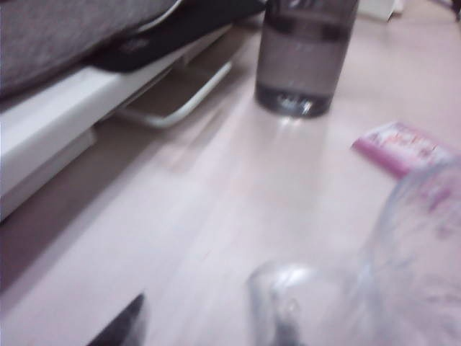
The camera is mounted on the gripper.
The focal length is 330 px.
Determine if the end effector, advanced 3.3 inches along its pointing direction, would still be short of the small pink card near (397, 147).
(A) No
(B) Yes
(B) Yes
does the gripper need to shift left to line up with the small pink card near (397, 147)
(A) Yes
(B) No
(B) No
